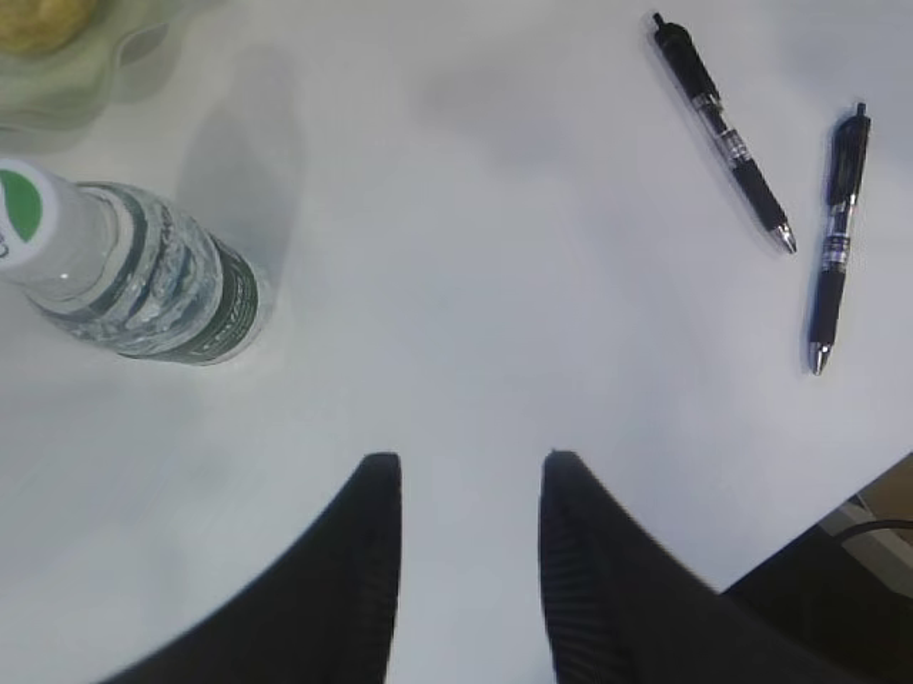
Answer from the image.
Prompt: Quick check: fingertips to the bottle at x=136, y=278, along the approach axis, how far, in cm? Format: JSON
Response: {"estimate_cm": 12.4}

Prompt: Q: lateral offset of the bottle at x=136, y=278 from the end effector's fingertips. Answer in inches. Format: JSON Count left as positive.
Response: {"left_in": 4.4}

